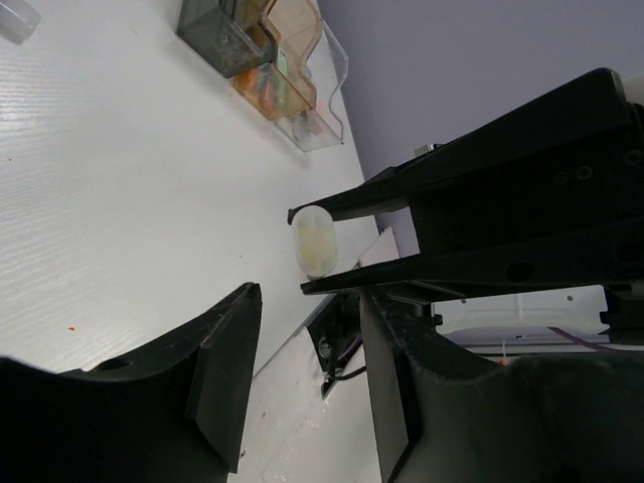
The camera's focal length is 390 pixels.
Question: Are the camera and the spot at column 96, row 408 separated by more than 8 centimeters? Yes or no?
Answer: No.

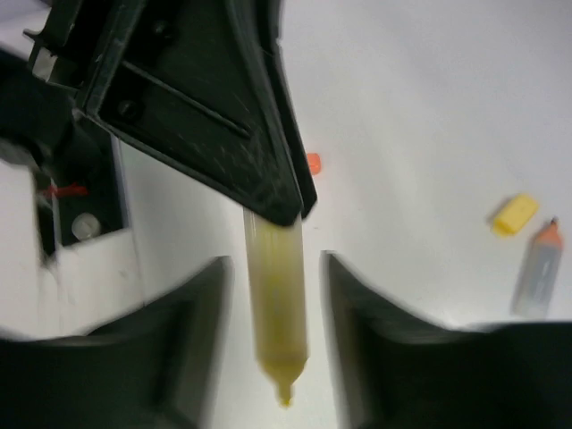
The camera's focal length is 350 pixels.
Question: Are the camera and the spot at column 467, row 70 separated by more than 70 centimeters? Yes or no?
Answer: No.

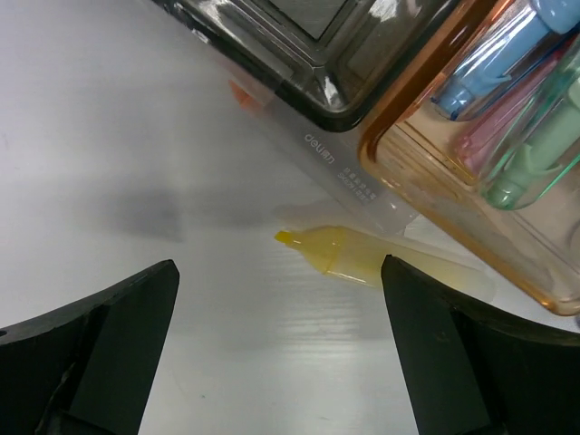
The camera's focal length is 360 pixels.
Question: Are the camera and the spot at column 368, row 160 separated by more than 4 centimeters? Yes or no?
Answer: Yes.

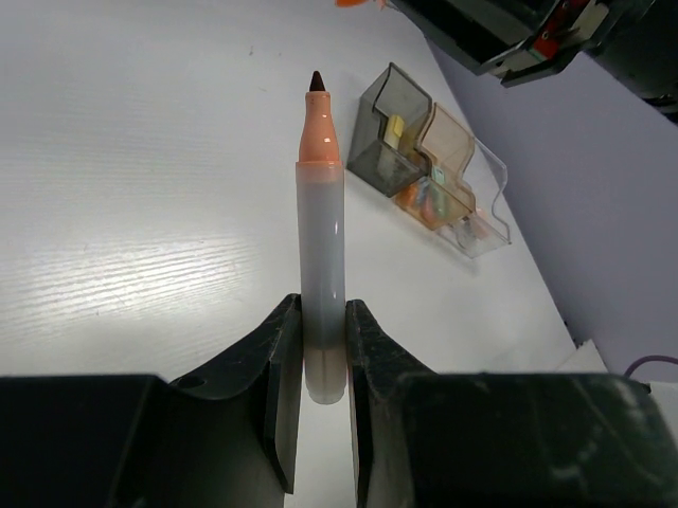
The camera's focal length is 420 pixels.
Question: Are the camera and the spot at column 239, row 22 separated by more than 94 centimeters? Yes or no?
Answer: No.

